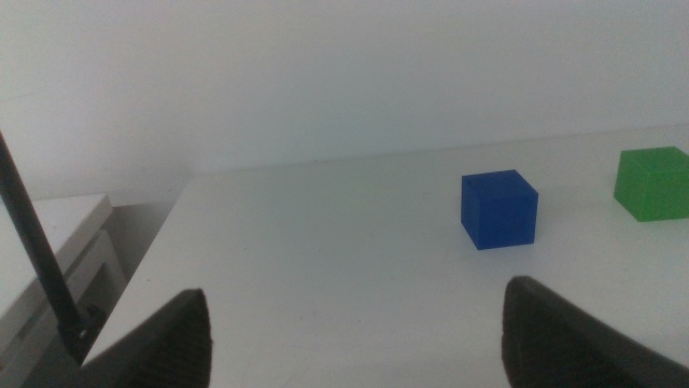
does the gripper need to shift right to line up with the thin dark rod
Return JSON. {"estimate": false}
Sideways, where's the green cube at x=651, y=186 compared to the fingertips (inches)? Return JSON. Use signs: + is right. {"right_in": 10.8}
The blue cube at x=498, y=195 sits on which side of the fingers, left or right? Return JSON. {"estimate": "right"}
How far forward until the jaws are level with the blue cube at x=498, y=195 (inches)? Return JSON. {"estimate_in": 11.5}
